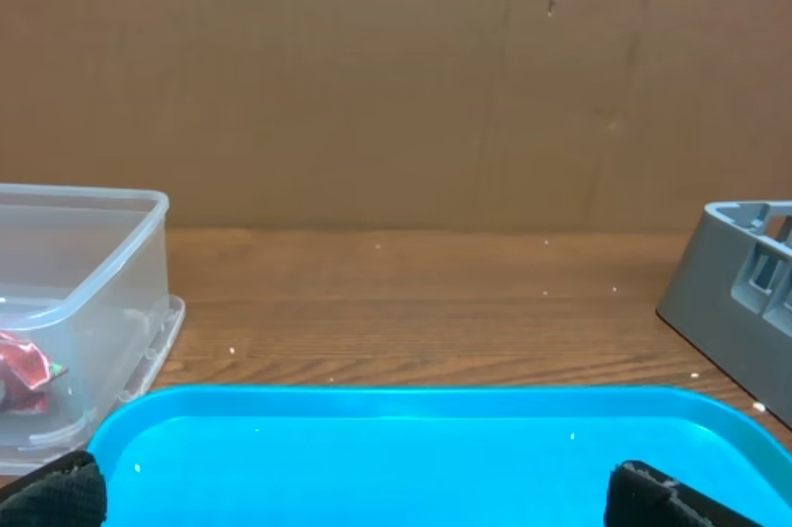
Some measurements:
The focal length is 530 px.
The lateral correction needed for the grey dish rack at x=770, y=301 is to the right.
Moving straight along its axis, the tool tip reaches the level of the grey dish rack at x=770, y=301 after 10 in.
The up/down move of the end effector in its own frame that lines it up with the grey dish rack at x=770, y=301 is 4 in down.
